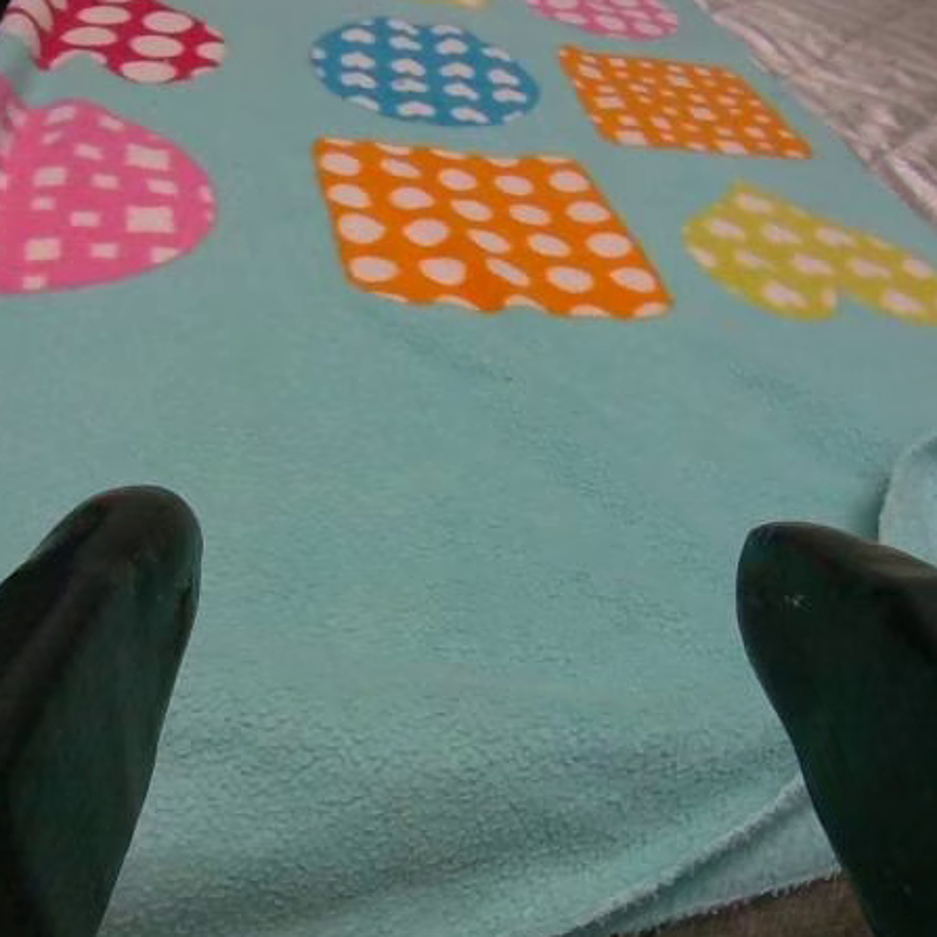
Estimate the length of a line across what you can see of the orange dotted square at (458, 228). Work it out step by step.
Real size ~ 13.5 cm
Opposite edges: (332, 218), (635, 242)
Size in pixels = sqrt((635 - 332)**2 + (242 - 218)**2) = 304 px
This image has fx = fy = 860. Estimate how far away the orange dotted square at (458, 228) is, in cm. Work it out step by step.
Distance = focal length * real size / size in pixels = 860 * 13.5 / 304 = 38.2 cm
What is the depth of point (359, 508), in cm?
24.4
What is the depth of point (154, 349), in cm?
27.7
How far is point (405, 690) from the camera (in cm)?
20.3
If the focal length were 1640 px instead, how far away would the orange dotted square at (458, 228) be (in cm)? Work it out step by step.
Distance = focal length * real size / size in pixels = 1640 * 13.5 / 304 = 72.8 cm
